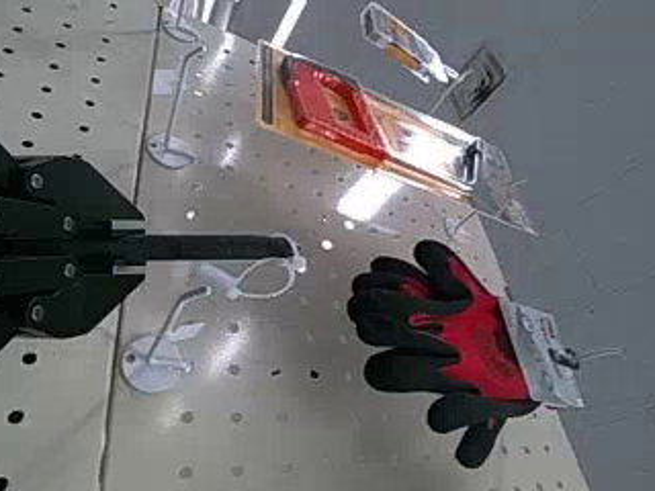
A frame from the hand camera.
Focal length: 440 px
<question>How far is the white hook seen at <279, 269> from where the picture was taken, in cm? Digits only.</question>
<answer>34.4</answer>
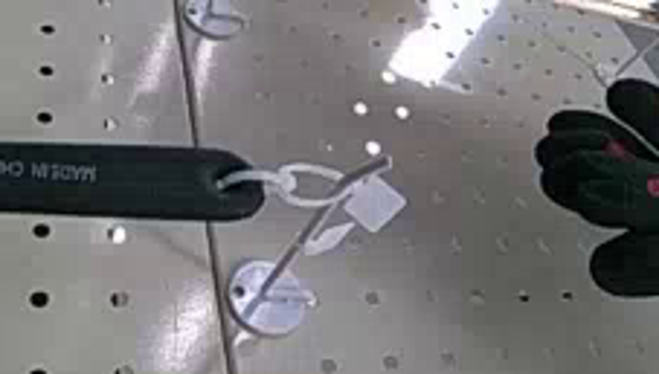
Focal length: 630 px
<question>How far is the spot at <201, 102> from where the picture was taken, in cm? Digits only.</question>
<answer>30.8</answer>
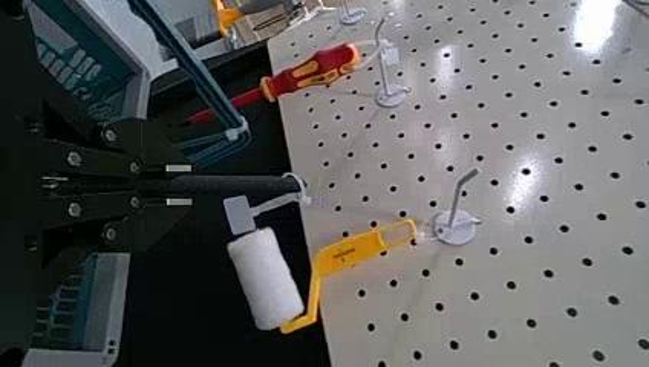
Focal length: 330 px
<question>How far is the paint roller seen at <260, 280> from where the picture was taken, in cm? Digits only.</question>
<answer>27.7</answer>
